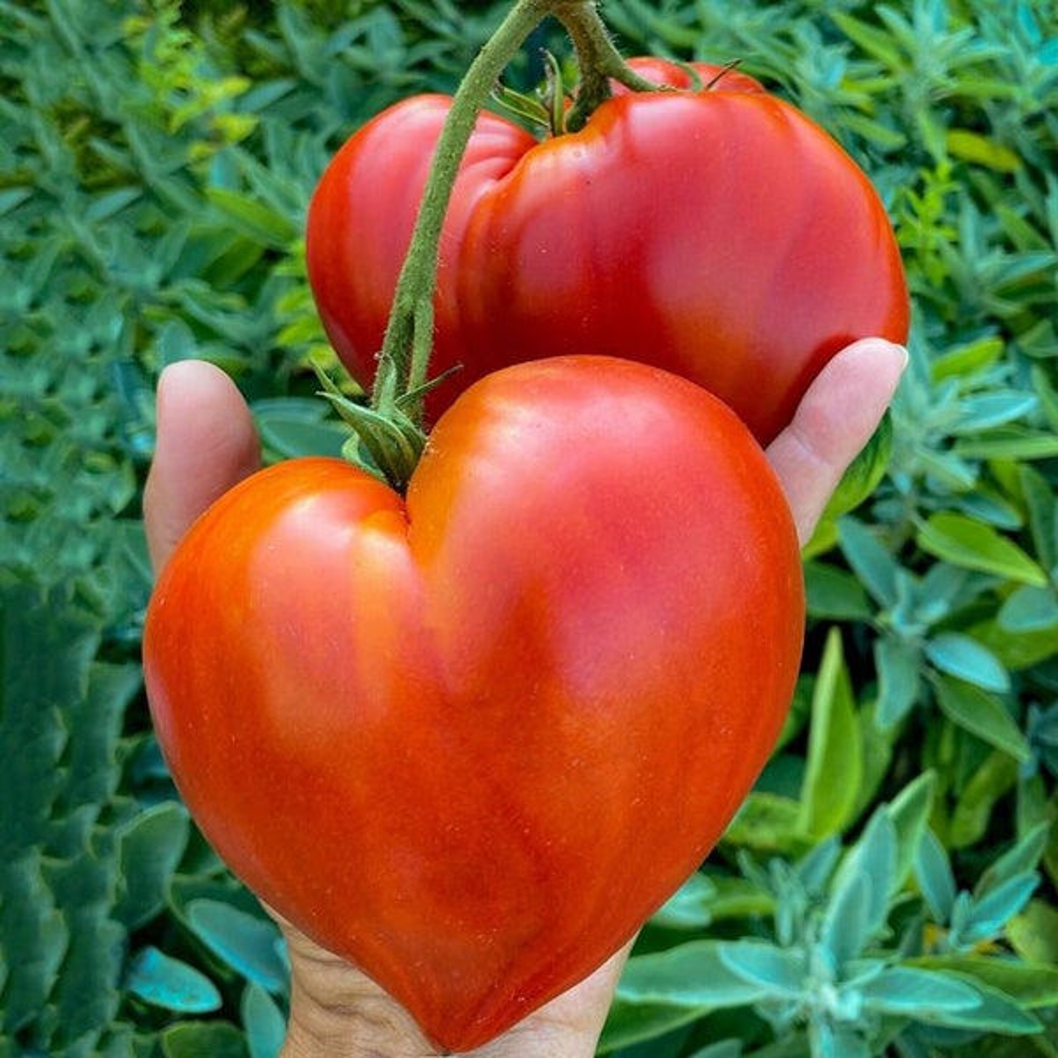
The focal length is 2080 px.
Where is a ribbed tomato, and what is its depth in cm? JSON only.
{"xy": [619, 240], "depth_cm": 42.8}
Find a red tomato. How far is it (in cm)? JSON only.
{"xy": [484, 681], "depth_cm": 36.6}
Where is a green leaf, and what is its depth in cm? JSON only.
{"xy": [831, 748], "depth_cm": 56.6}
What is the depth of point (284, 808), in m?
0.373
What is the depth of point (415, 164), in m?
0.461
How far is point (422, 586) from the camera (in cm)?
37.0
